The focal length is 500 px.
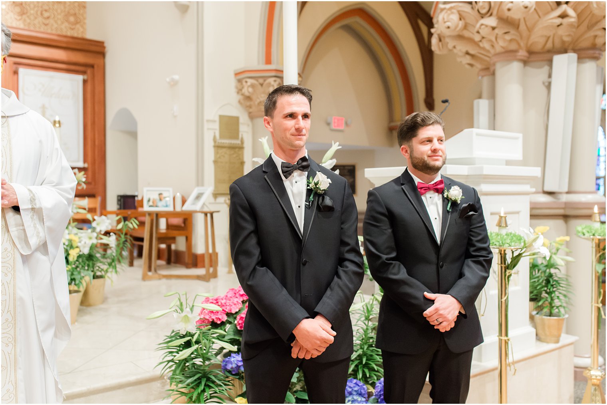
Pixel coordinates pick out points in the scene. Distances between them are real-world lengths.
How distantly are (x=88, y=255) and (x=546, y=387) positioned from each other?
3732 mm

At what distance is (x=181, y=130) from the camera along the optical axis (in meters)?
7.21

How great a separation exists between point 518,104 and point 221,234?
424cm

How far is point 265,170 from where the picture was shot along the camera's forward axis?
178 cm

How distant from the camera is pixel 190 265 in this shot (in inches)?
272

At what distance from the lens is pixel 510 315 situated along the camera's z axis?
3109mm

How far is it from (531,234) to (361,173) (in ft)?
26.6

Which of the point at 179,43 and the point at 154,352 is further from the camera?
the point at 179,43

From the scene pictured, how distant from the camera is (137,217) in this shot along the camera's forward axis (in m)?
7.61

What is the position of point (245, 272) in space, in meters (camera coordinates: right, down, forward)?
(-0.19, 0.23, 1.68)

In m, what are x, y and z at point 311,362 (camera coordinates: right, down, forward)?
(0.03, 0.54, 1.71)

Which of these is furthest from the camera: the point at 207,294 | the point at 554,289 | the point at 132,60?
the point at 132,60

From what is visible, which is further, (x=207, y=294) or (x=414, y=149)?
(x=207, y=294)

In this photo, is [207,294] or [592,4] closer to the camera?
[207,294]

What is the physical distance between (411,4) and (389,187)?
875 cm

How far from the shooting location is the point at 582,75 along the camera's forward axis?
4.46 m

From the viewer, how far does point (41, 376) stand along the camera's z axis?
1915mm

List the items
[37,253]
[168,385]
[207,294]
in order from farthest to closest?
[168,385] > [207,294] > [37,253]

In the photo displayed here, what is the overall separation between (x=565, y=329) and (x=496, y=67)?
2.40 meters

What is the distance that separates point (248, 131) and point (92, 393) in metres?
4.99

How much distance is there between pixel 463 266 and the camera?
2027 millimetres

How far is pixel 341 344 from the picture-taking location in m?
1.72

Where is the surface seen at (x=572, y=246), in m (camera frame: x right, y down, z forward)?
(2.41, 0.39, 4.48)
